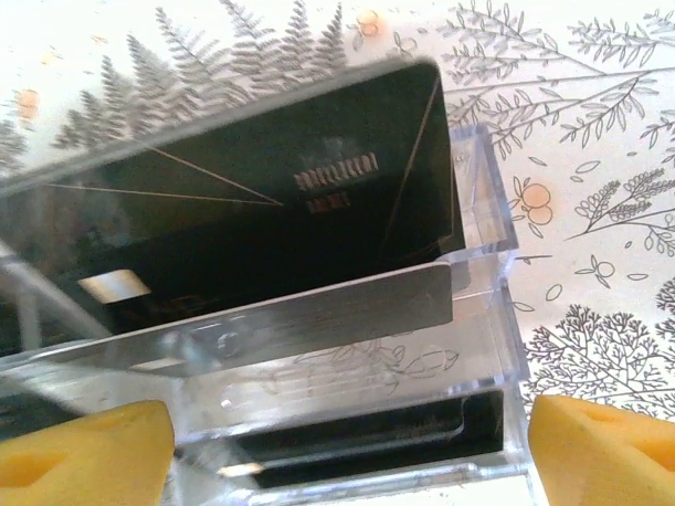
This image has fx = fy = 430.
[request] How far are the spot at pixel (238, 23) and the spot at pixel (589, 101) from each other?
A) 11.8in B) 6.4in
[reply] B)
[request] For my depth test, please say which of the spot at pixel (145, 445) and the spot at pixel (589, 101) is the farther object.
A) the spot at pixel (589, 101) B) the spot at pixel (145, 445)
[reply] A)
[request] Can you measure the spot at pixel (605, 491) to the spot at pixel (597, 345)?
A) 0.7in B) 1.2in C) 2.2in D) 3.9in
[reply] D)
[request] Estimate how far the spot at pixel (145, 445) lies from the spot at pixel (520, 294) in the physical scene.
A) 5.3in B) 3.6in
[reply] A)
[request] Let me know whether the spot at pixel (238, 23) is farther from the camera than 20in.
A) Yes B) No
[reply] B)
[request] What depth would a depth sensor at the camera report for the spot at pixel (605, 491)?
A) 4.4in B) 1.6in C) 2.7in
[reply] C)
